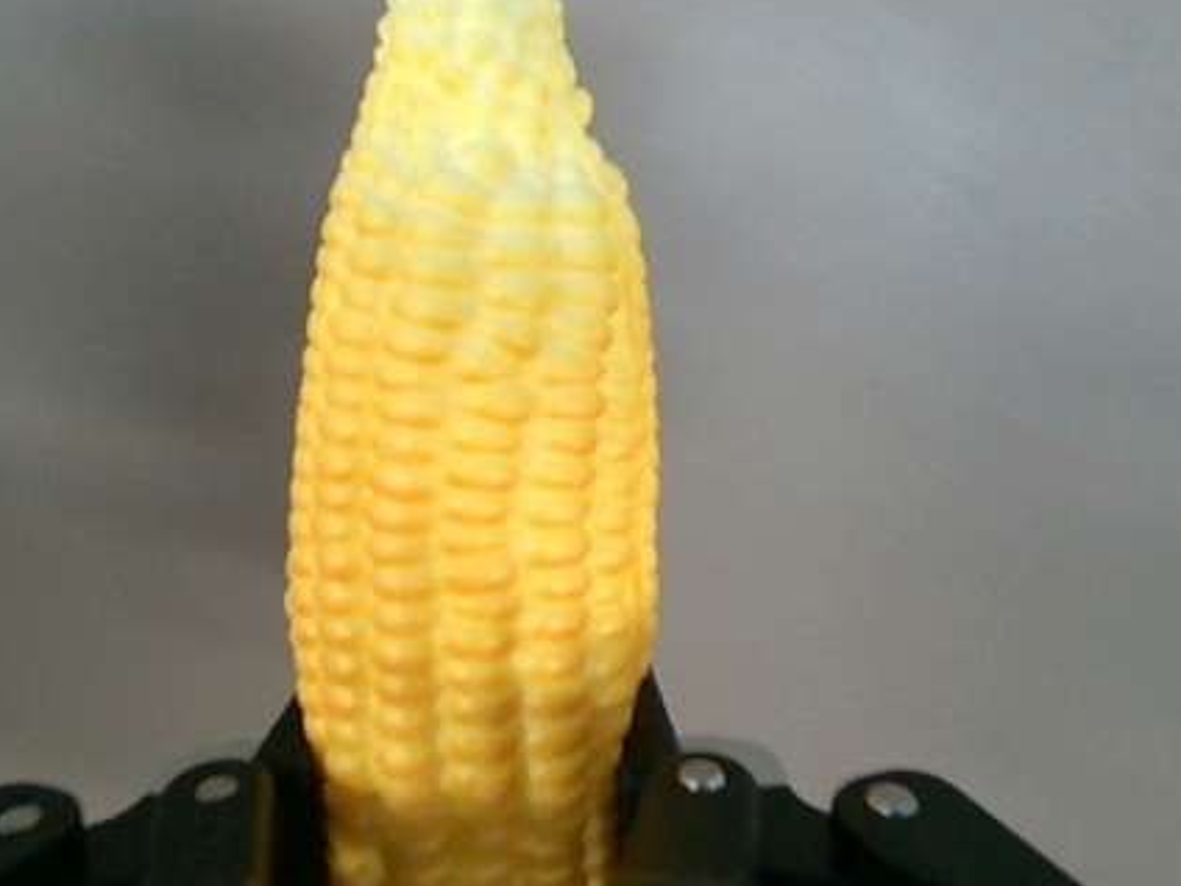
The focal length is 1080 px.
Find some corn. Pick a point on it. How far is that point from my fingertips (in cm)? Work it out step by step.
Where the fingertips would meet: at (487, 681), depth ≈ 16.4 cm
Corn: at (474, 472), depth ≈ 11.6 cm
Forward = object depth − fingertip depth = 11.6 − 16.4 = -4.8 cm
Right of the fingertips ≈ 0.2 cm
Down from the fingertips ≈ -4.0 cm
Straight-line distance = √(forward² + right² + down²) = √((-4.8)² + 0.2² + (-4.0)²) = 6.3 cm
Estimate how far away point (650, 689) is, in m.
0.137
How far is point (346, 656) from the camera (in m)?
0.120
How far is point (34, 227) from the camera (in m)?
0.332
